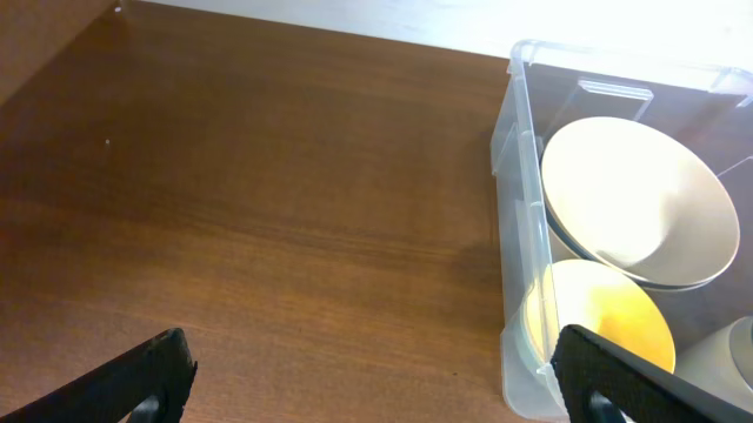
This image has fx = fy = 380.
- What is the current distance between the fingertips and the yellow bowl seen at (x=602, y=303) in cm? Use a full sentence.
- Measured at the fingertips, my distance to the yellow bowl is 32.5 centimeters.
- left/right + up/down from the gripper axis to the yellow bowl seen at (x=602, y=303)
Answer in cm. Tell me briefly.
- Move the gripper 20.4 centimeters right and 15.3 centimeters down.
